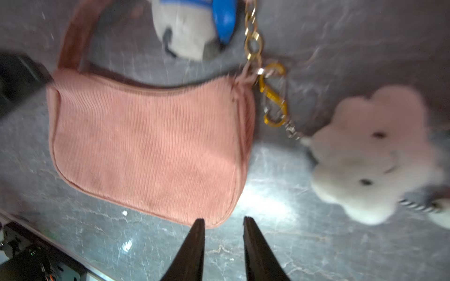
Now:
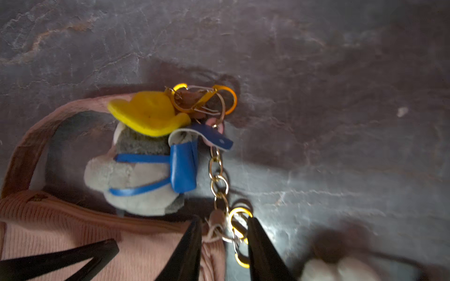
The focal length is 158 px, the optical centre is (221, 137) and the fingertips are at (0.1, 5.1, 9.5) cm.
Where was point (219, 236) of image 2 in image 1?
[254, 74]
